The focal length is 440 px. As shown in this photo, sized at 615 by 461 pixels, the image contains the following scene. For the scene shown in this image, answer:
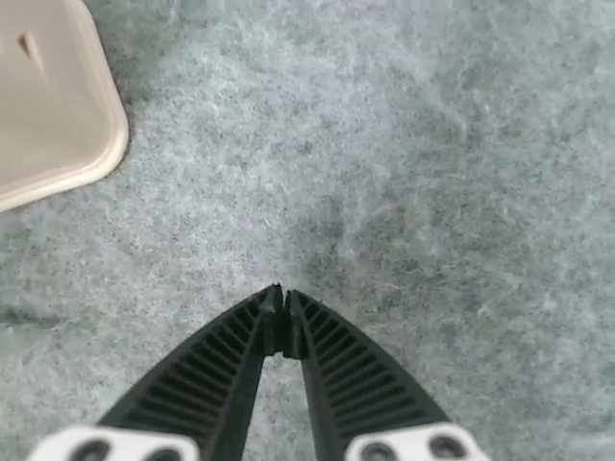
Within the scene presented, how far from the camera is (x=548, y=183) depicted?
5.78 inches

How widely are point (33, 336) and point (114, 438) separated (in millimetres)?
103

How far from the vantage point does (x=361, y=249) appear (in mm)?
149

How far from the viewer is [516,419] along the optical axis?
0.475ft

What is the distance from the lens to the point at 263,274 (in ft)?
0.492

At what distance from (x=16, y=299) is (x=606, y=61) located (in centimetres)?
21.9

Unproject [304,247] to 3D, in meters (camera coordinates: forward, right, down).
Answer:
(0.150, 0.000, 0.008)

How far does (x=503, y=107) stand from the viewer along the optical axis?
0.486 feet

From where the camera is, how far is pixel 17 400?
152mm

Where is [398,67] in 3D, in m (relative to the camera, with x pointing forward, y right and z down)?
(0.150, 0.033, -0.054)

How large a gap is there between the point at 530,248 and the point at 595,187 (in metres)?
0.029

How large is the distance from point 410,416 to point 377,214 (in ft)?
0.253

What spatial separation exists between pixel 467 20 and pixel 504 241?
0.076 metres

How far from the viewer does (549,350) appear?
14.5 cm

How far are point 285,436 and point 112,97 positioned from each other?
0.425 feet

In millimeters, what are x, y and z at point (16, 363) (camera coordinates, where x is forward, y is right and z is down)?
(153, -100, 48)

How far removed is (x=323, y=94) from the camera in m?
0.151

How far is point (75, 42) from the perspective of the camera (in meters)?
0.133
